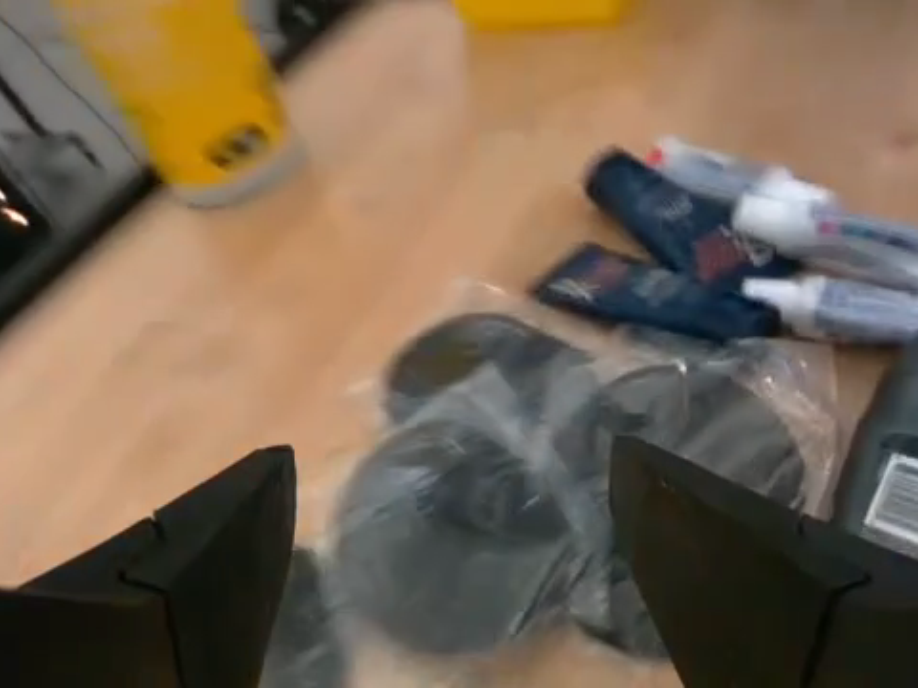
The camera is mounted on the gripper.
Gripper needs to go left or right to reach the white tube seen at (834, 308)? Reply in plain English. Right.
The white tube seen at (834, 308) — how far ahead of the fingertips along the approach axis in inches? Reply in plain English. Approximately 5.0 inches.
